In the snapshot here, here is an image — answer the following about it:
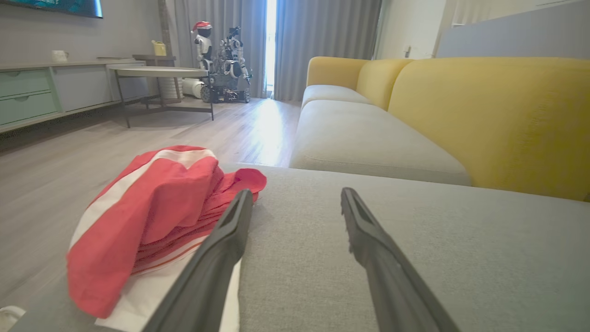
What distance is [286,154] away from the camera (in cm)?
161.0

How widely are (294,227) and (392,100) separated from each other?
4.927 ft

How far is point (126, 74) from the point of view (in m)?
1.68

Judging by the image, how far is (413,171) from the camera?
2.210 feet

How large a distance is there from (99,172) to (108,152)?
292mm

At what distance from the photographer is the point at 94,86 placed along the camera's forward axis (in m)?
1.80

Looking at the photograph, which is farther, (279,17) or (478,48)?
(279,17)

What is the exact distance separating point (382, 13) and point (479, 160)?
319.2 centimetres

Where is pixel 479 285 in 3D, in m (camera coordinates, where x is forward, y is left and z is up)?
(0.249, -0.212, -0.126)

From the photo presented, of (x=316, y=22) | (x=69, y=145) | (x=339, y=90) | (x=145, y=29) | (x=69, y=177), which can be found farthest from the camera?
(x=316, y=22)

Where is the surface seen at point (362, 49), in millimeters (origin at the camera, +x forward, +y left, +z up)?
(3343, -1016, 1902)

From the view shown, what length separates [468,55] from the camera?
4.190 ft

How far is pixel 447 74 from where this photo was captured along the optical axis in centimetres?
95.0

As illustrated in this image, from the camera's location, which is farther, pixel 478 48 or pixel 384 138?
pixel 478 48

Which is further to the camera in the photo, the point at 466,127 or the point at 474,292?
the point at 466,127

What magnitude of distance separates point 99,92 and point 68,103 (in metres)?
0.32

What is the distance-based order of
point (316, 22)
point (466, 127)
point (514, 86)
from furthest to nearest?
point (316, 22), point (466, 127), point (514, 86)

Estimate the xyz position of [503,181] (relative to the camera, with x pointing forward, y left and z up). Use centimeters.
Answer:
(63.4, -60.5, -1.8)

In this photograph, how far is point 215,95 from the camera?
3.11m

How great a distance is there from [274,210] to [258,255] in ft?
0.30

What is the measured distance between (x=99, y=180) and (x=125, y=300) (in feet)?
3.98

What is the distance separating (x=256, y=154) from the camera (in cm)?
154.4

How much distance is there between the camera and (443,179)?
2.228 feet
